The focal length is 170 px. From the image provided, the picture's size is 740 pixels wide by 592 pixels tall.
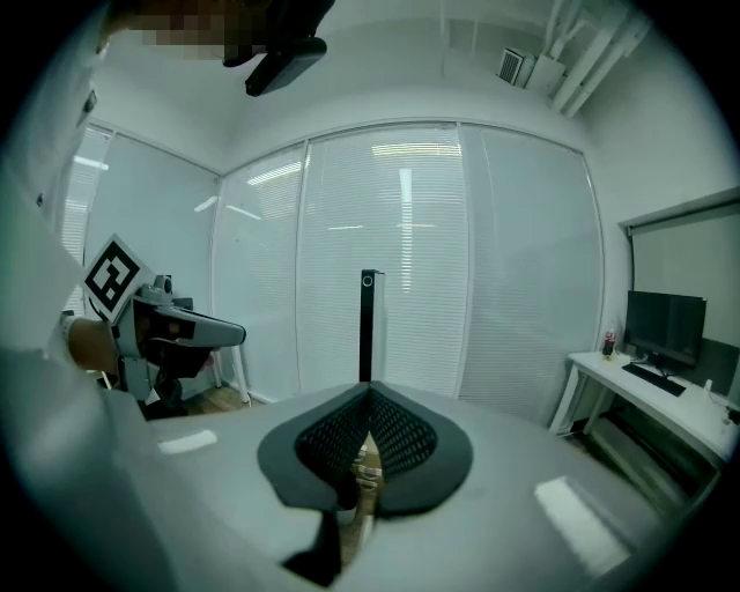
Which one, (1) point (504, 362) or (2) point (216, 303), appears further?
(2) point (216, 303)

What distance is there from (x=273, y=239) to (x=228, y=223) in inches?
27.31

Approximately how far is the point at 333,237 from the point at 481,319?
107.2cm

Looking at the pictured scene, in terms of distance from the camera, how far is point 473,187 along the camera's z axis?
89.3 centimetres

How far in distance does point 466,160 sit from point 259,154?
69.80 inches

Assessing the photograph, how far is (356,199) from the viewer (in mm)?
1066

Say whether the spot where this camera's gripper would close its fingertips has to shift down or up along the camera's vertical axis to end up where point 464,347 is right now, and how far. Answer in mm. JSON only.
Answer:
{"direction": "down", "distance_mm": 247}

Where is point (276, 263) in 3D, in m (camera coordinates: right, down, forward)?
(-0.710, -0.270, 1.240)

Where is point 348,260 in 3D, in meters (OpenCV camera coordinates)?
(-0.134, -0.242, 1.107)

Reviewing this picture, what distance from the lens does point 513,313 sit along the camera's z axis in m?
0.89

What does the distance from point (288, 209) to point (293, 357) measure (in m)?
1.15

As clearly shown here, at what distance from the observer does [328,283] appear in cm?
115.0

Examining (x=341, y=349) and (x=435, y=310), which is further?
(x=341, y=349)

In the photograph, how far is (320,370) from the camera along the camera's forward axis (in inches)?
47.90

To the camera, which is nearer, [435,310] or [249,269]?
[435,310]

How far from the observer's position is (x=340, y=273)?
112.5 centimetres

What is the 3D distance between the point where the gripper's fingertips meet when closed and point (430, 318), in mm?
985

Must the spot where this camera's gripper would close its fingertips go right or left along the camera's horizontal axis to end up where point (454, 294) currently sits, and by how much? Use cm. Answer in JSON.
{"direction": "right", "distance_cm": 51.2}

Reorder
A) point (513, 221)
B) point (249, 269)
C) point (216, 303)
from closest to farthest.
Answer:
point (513, 221), point (249, 269), point (216, 303)

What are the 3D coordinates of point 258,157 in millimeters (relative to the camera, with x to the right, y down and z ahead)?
(-1051, -1333, 1225)

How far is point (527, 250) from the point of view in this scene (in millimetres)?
841

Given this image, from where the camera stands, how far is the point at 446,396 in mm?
1016

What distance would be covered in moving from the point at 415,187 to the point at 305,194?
787 millimetres

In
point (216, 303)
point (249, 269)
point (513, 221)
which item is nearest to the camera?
point (513, 221)

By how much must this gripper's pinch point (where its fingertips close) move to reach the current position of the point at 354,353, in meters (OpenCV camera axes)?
(-0.094, 0.317, 1.035)

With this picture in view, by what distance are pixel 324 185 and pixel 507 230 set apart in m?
1.25

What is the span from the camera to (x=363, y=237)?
1.07m
